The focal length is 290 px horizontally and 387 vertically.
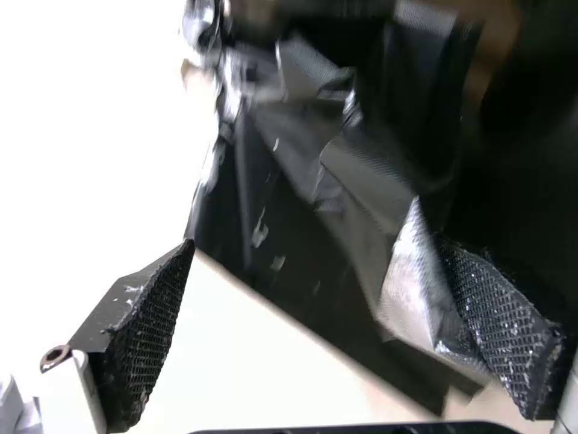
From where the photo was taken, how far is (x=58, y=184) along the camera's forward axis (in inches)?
10.66

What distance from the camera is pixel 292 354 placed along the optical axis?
12.77 inches

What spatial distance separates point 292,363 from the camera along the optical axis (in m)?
0.324

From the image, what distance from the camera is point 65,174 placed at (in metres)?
0.271

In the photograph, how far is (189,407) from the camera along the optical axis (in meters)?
0.291

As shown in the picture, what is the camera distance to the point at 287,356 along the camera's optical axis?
32.4 cm

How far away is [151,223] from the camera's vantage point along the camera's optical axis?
281 millimetres

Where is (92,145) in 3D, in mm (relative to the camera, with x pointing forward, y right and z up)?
(274, -185, 53)

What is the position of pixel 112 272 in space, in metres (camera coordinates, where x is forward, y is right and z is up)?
(0.278, -0.168, -0.037)

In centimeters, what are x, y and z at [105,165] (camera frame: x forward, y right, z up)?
(27.5, -17.3, 3.9)

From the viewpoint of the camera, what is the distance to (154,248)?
0.277 metres

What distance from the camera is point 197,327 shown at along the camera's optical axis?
0.301 m
